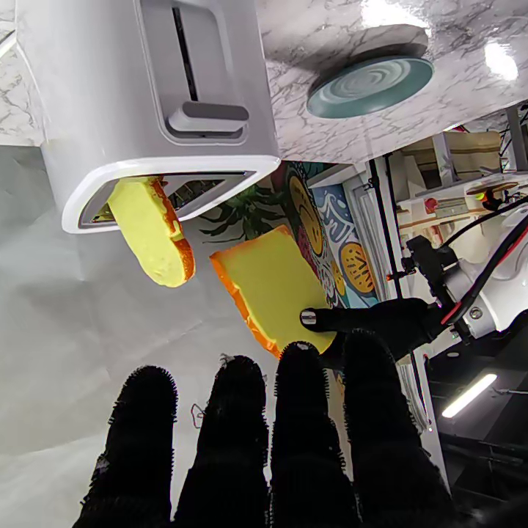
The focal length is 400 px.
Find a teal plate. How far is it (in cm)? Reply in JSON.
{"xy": [381, 81], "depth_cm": 57.8}
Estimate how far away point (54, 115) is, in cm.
27.2
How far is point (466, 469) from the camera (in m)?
3.491
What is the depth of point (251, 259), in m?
0.380
